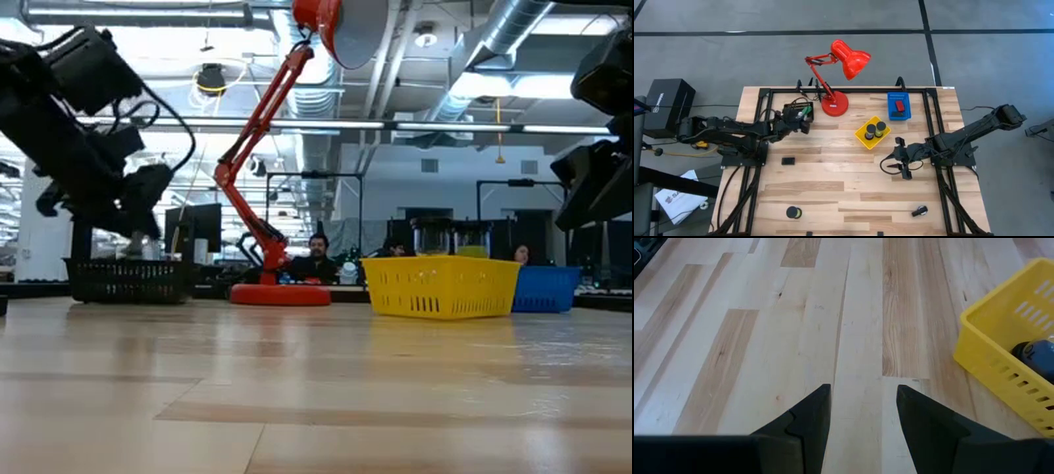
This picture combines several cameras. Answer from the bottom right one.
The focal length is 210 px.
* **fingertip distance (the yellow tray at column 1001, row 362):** 10.9 cm
